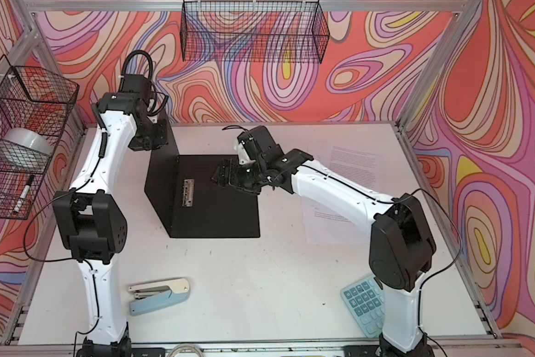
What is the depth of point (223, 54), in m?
1.082
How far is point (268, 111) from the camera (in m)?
1.249
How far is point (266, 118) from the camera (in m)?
1.277
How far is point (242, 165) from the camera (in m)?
0.811
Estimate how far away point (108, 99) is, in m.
0.661
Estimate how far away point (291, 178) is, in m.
0.644
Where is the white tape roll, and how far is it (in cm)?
(31, 149), 71.3 cm
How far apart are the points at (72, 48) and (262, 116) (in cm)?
67.7
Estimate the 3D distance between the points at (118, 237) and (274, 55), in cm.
76.9
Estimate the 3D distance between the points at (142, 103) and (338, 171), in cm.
69.9
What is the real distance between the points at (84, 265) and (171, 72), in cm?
71.1
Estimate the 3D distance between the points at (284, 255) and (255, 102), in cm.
55.9
